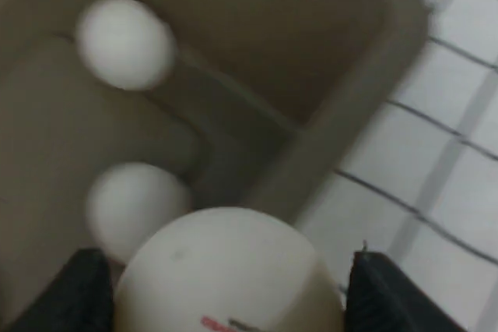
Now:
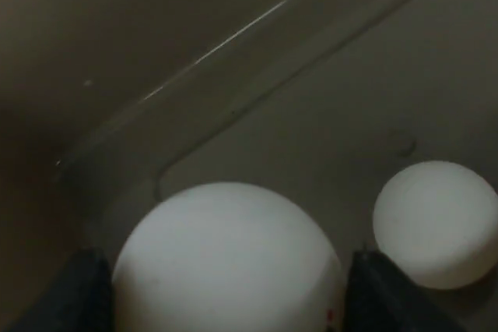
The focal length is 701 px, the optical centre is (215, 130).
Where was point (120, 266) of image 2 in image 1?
on the gripper
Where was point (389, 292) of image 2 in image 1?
on the gripper
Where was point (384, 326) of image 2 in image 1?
on the gripper
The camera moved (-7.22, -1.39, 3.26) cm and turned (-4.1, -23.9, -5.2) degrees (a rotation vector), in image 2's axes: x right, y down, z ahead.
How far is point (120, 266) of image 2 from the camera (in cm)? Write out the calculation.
Same point in image 1: it moves with the camera, so can't triangulate
Depth ≈ 11.6 cm
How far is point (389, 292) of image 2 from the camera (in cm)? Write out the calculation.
Same point in image 1: it moves with the camera, so can't triangulate
Depth ≈ 10.0 cm
